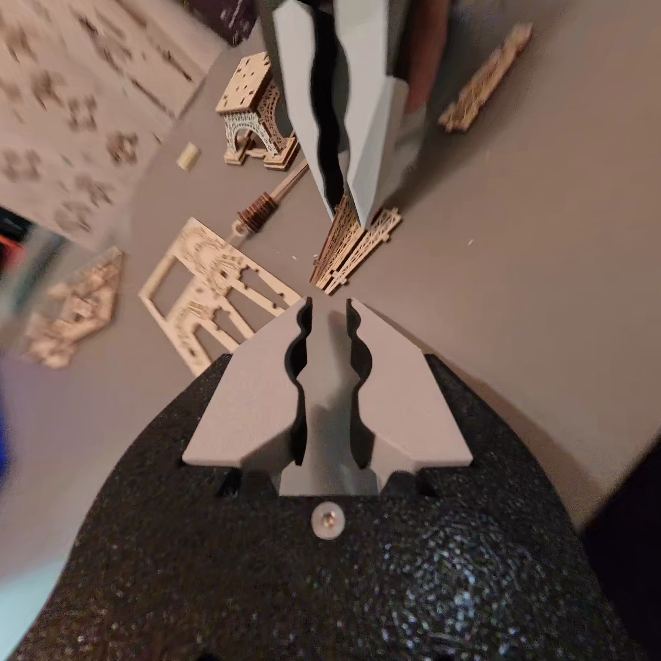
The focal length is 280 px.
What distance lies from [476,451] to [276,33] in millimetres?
203

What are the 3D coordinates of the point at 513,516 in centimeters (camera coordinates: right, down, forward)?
(3.6, 3.6, 5.4)

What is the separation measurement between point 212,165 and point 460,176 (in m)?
0.24

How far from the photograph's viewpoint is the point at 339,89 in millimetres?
152

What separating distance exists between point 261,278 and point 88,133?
0.30 m

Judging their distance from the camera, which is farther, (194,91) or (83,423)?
(194,91)

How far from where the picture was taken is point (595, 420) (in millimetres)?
100

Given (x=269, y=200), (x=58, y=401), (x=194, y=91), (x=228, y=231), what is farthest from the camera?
(x=194, y=91)

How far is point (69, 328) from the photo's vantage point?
308 mm

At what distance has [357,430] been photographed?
0.08 m

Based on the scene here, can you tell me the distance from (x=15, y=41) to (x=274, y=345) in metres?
0.42

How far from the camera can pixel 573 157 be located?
12.4 centimetres

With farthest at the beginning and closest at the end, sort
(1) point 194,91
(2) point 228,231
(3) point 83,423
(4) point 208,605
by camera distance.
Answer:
(1) point 194,91 > (3) point 83,423 > (2) point 228,231 > (4) point 208,605

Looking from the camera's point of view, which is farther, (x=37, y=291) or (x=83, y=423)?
(x=37, y=291)

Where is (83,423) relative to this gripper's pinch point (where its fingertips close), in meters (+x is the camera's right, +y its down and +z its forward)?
(-0.227, 0.099, 0.101)

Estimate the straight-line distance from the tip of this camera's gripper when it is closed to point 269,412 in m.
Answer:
0.09

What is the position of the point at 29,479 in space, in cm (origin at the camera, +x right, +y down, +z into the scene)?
(-29.2, 14.5, 26.9)

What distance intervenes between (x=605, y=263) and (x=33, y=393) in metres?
0.51

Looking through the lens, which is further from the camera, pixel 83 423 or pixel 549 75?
pixel 83 423

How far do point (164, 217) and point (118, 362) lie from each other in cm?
15.3

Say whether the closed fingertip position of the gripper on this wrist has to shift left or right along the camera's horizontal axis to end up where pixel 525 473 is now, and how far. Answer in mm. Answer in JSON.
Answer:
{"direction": "right", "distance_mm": 43}

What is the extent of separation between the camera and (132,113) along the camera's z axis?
31.4 centimetres

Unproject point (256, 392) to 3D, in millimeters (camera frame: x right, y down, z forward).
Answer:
(-22, 18, 81)

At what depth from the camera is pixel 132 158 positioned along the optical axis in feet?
1.07

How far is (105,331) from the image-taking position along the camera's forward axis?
0.28 m

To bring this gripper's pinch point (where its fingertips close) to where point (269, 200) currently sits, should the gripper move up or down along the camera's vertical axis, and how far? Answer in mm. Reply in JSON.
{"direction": "up", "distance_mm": 81}

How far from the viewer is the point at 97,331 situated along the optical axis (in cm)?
28.9
